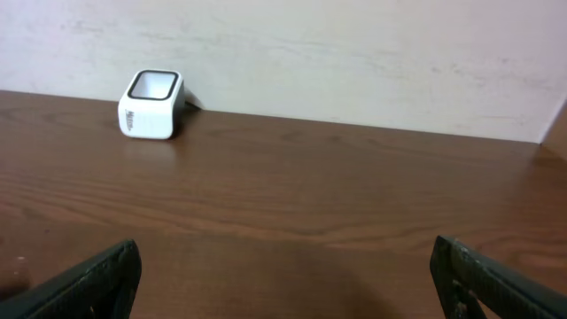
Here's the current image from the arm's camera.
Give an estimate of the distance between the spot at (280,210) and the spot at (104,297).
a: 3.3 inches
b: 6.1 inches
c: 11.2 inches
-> c
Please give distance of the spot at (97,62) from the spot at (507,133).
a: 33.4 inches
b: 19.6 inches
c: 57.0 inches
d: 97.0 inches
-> a
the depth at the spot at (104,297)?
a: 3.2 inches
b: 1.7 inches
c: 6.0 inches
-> a
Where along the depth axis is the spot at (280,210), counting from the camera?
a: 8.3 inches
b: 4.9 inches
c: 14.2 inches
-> c
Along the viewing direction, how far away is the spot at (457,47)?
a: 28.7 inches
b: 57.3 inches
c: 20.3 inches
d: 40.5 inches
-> c
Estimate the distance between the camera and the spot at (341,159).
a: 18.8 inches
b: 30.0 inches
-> a
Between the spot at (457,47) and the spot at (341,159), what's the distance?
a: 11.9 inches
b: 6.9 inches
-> a
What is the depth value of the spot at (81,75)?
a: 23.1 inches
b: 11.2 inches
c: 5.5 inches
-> a
